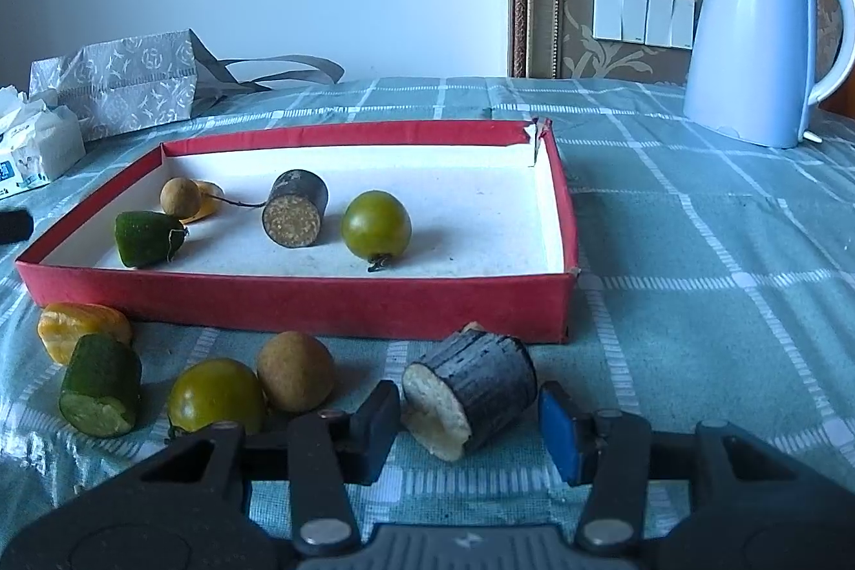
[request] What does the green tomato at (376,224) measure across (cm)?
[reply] 4 cm
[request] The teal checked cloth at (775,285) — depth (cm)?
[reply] 23 cm
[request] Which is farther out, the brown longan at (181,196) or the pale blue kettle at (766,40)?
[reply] the pale blue kettle
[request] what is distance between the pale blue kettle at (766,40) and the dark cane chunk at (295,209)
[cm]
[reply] 48 cm
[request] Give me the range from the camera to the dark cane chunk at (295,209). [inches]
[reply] 10 in
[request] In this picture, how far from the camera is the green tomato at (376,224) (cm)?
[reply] 23 cm
